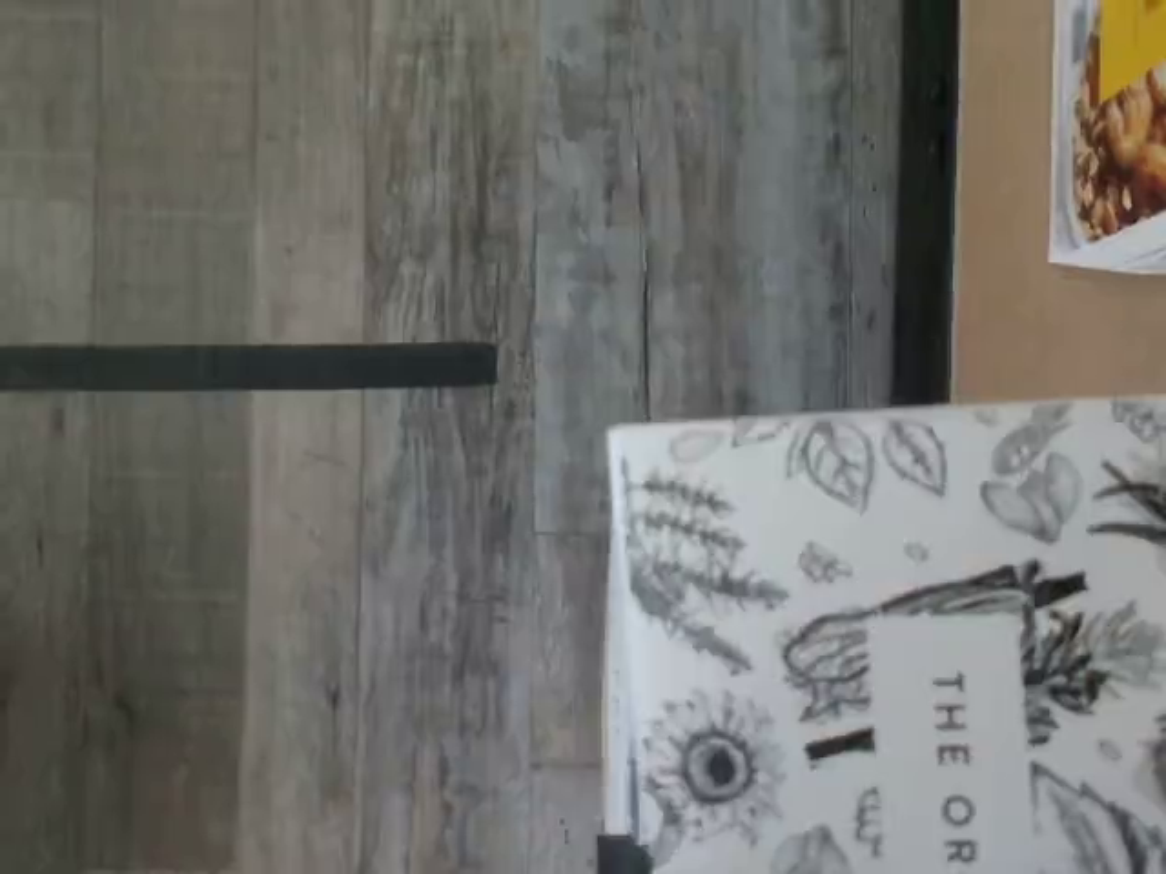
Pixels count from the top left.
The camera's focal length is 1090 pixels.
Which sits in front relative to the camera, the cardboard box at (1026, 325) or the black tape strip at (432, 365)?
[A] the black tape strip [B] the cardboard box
[B] the cardboard box
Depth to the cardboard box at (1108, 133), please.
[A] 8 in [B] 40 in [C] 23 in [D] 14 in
[D] 14 in
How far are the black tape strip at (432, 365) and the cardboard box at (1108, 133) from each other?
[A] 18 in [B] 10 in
[B] 10 in
